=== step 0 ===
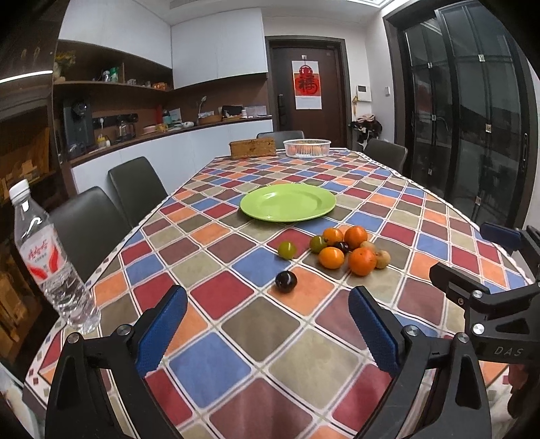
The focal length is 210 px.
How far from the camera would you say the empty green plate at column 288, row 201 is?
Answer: 49.7 centimetres
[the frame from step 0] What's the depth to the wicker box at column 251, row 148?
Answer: 108.2 centimetres
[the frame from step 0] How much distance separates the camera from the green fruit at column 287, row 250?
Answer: 30.7 centimetres
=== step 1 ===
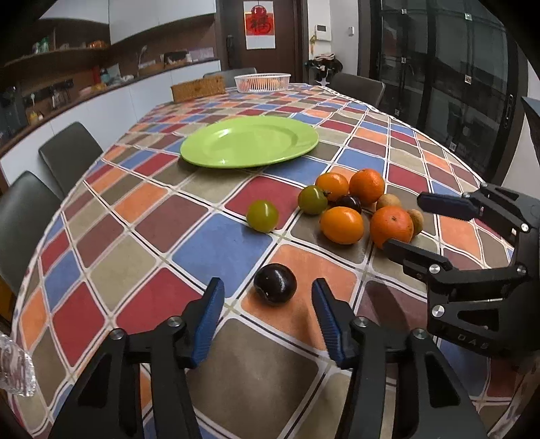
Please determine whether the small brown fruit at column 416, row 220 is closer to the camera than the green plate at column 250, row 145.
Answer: Yes
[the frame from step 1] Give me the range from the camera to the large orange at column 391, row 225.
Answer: 14.4 centimetres
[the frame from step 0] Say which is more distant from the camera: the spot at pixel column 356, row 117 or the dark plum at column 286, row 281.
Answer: The spot at pixel column 356, row 117
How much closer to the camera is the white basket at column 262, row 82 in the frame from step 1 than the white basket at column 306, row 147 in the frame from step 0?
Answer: 24.2 centimetres
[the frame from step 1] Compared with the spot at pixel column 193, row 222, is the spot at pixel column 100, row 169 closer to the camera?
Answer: No
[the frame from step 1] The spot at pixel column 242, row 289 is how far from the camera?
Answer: 14.6 centimetres
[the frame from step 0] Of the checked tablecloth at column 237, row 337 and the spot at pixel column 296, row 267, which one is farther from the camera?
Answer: The spot at pixel column 296, row 267
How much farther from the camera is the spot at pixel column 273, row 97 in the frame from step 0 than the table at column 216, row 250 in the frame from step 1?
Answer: 185.9 centimetres
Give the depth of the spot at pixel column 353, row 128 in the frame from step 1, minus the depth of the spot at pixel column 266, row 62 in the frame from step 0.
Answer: -118.4 centimetres
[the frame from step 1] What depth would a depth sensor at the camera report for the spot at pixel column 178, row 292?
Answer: 14.4 centimetres
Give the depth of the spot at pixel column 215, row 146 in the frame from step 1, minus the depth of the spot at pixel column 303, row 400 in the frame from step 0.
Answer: 18.1 centimetres
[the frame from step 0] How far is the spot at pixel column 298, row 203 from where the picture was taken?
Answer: 48.3 centimetres
